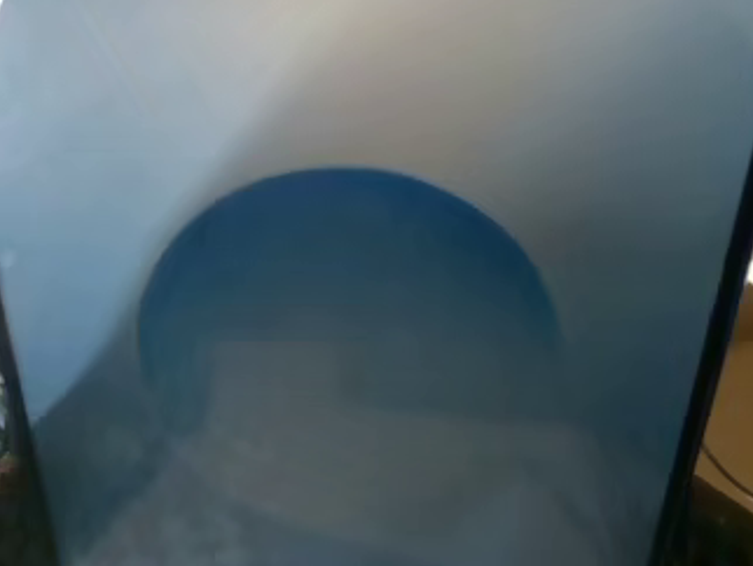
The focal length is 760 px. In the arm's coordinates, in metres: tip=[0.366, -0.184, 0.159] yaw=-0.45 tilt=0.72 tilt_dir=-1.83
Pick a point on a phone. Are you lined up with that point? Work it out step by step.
Phone: pixel (361, 76)
Going straight down, the gripper lands at: (358, 508)
Offset right in the picture: about 0.006 m
Offset up in the picture: about 0.046 m
Picture right, in the arm's axes = (cos(yaw), sin(yaw)) = (cos(-0.45), sin(-0.45)) = (0.900, -0.435)
Picture up, in the arm's axes = (-sin(yaw), cos(yaw)) = (0.435, 0.900)
Move = offset right * picture right + offset up * picture up = 0.006 * (0.900, -0.435) + 0.046 * (0.435, 0.900) = (0.025, 0.039) m
Target = tip + move = (0.366, -0.184) + (0.025, 0.039) = (0.391, -0.145) m
Distance to move = sqrt(0.025^2 + 0.039^2) = 0.046 m
Lined up (within 0.02 m)? 0.046 >= 0.02, so no
